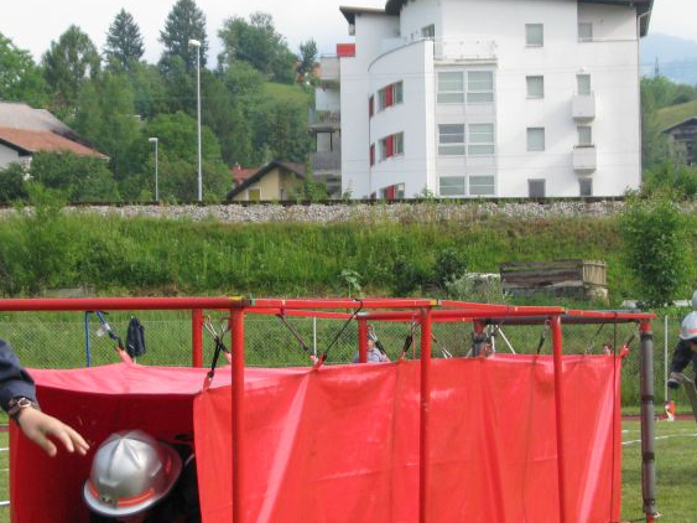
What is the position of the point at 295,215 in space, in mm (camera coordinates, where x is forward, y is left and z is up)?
(57493, 2246, 1956)

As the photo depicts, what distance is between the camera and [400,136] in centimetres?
7724

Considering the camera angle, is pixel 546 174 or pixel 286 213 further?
pixel 546 174

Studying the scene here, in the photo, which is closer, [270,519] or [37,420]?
[37,420]

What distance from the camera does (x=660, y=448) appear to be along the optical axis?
17251mm

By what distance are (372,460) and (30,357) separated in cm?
2244

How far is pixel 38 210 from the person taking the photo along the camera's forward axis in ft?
169

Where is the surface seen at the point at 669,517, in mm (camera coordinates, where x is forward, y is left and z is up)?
(10560, -2469, -1970)

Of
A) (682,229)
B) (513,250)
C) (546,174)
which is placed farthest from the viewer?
(546,174)

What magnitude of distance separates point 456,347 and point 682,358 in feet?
52.4

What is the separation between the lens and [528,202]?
57.1 metres

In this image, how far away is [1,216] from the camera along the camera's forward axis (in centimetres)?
5702

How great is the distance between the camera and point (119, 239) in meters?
54.0

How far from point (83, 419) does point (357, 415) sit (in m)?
1.32

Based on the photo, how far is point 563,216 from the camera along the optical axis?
184 ft

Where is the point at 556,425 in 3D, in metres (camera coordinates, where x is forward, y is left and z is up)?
(8.62, -1.31, -1.03)

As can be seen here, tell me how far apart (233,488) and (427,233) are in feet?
166

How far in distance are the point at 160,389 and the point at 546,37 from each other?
72.6m

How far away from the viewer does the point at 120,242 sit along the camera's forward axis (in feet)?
177

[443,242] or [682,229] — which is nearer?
[682,229]

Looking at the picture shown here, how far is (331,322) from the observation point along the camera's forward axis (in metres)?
29.2

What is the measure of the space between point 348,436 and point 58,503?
4.57 ft

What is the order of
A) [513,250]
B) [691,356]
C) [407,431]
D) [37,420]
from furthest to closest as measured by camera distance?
[513,250]
[691,356]
[407,431]
[37,420]
